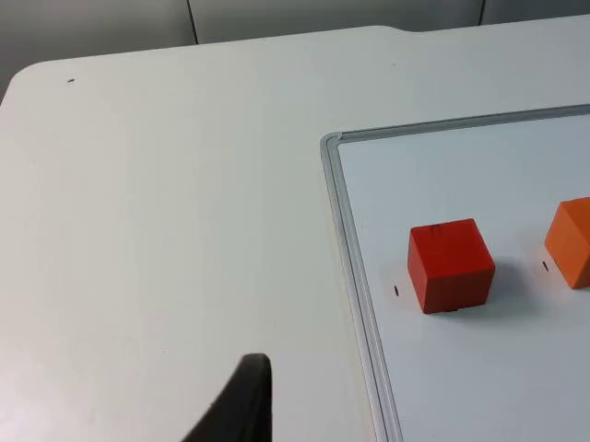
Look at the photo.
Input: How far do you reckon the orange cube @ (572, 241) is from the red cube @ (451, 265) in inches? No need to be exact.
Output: 4 in
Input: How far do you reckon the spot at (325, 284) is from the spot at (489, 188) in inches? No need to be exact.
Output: 7 in
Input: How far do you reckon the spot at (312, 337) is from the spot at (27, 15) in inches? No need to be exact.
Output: 24 in
